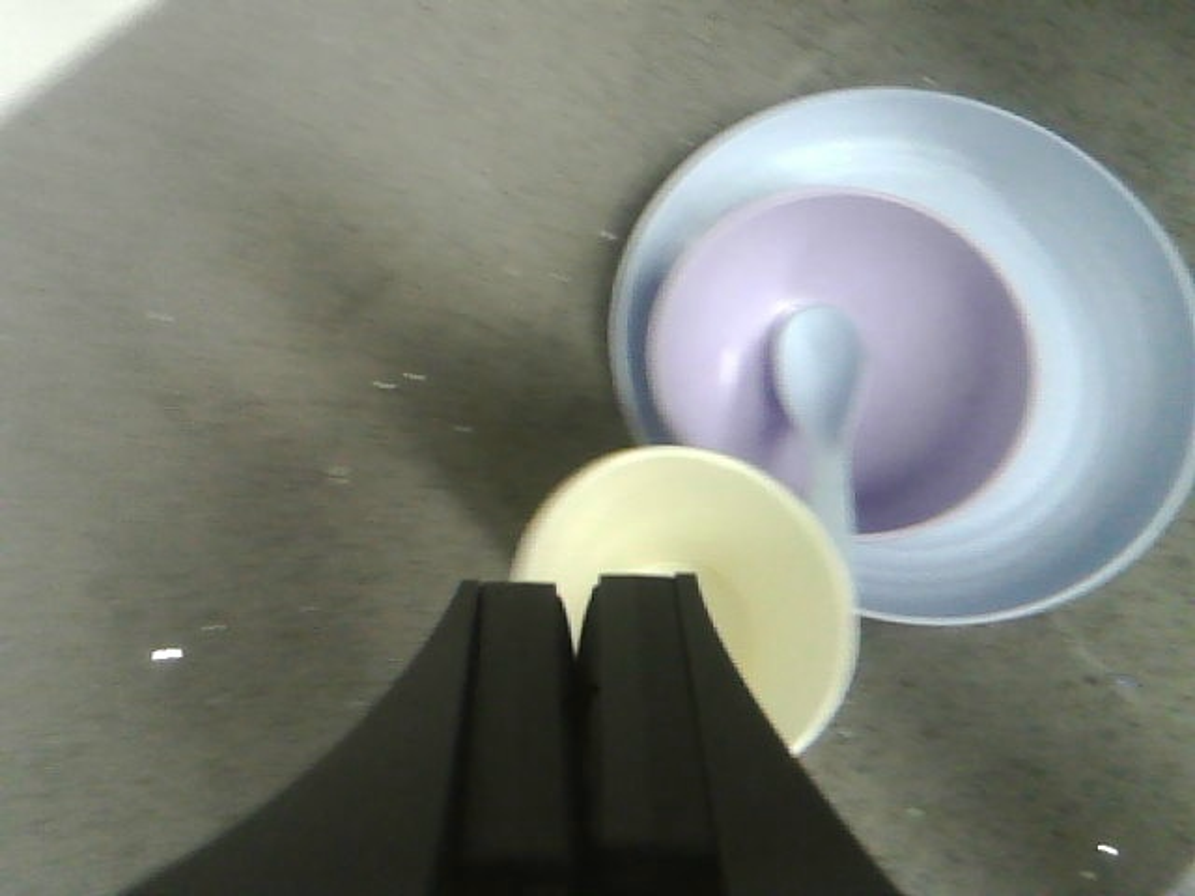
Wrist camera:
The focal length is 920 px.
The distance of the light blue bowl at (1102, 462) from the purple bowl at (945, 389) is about 6.6 cm.
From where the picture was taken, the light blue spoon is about 37.7 cm away.
